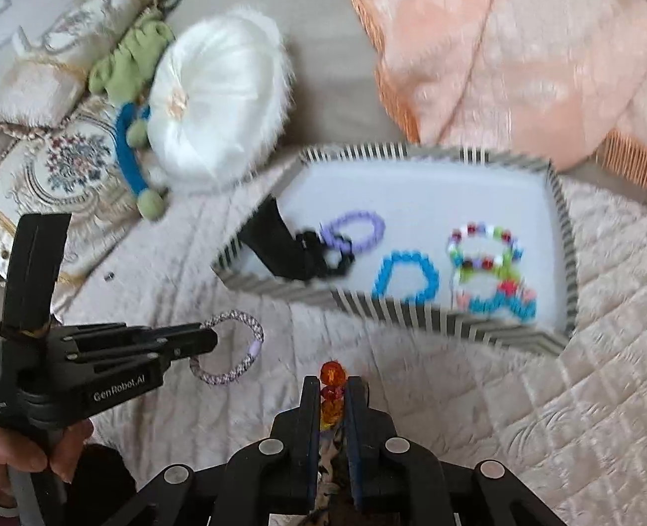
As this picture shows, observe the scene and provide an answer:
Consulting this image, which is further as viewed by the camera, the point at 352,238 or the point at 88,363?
the point at 352,238

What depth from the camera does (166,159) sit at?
0.528 m

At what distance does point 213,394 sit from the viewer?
9.26 inches

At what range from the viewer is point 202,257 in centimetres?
39.3

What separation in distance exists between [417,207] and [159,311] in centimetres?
32.6

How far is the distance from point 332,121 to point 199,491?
572mm

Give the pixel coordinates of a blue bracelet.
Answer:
(402, 274)

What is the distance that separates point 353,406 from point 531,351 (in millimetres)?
165

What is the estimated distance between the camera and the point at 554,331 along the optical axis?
0.151m

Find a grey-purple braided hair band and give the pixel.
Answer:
(247, 349)

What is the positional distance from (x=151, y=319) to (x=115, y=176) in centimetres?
43.3

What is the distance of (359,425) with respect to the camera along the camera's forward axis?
0.080 m

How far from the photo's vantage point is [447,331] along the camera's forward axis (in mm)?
205

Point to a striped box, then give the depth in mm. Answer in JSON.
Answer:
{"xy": [422, 321], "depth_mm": 209}

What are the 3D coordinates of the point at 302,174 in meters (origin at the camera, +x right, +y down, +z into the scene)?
(-0.030, -0.126, 0.422)

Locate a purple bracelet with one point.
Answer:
(366,226)

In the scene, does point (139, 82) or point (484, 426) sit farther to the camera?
point (139, 82)

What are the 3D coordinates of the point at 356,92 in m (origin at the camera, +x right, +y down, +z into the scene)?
(0.053, -0.286, 0.453)

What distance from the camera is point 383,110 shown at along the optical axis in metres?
0.446

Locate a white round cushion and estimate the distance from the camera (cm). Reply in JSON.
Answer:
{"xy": [218, 100], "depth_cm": 42.4}

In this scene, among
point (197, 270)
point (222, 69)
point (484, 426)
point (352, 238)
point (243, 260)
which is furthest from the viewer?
point (222, 69)

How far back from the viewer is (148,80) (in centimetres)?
60.9

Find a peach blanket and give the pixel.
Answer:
[546,53]
